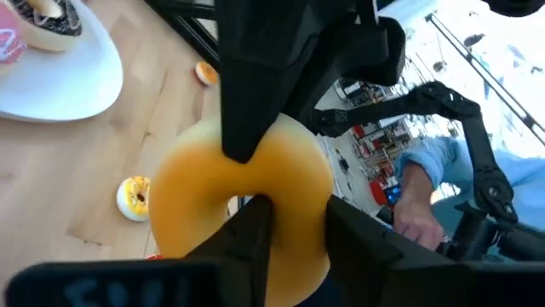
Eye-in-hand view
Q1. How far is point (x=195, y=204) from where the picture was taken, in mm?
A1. ~105 millimetres

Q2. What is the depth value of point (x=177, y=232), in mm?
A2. ~107 millimetres

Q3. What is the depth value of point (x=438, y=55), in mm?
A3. ~3265 millimetres

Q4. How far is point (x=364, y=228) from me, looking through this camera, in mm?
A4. ~76 millimetres

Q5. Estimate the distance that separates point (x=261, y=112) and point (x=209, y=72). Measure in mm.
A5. ~501 millimetres

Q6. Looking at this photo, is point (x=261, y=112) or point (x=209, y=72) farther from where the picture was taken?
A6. Point (x=209, y=72)

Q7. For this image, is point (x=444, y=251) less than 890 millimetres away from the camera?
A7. Yes

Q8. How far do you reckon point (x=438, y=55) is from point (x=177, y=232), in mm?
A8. ~3933 millimetres

